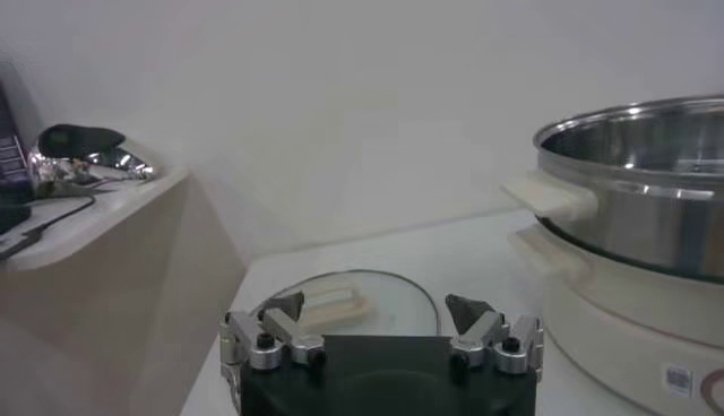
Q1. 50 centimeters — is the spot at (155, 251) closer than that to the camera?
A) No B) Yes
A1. A

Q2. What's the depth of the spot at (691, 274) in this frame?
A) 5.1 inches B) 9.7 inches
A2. B

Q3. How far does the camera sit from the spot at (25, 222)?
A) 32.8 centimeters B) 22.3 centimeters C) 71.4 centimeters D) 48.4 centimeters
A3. D

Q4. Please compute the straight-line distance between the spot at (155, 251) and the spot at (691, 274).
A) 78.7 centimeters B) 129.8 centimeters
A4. A

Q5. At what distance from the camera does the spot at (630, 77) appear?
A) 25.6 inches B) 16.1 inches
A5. A

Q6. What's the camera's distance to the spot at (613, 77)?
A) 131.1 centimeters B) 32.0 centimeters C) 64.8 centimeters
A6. C

